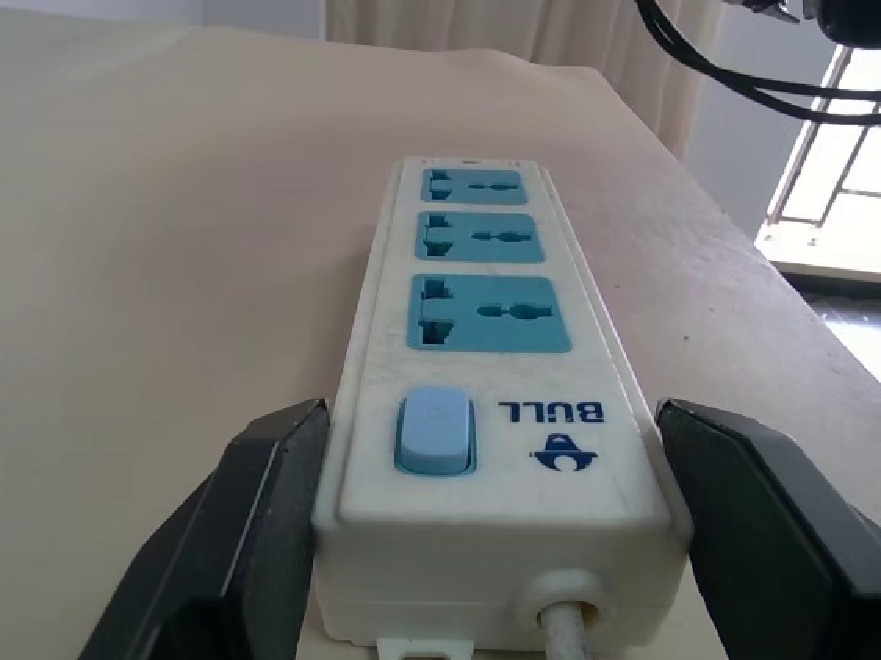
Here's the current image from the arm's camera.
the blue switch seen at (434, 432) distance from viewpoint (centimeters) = 9.4
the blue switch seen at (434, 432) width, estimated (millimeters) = 12
